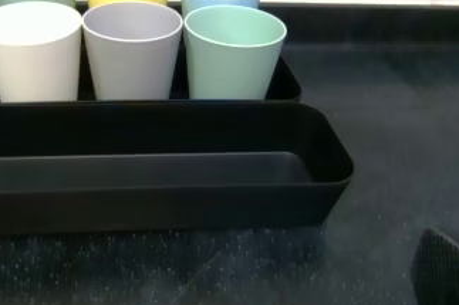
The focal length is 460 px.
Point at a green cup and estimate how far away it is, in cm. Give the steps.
Pixel: (245, 63)
Endpoints: (186, 52), (279, 52)
Size in pixels = 279 - 186 = 93 px
Real size ≈ 6.6 cm
Distance from the camera = focal length * real size / size in pixels = 460 * 6.6 / 93 = 32.6 cm
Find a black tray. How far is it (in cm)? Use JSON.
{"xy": [53, 168], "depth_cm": 33.1}
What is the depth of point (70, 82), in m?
0.35
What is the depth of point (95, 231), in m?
0.28
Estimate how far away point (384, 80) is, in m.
0.46
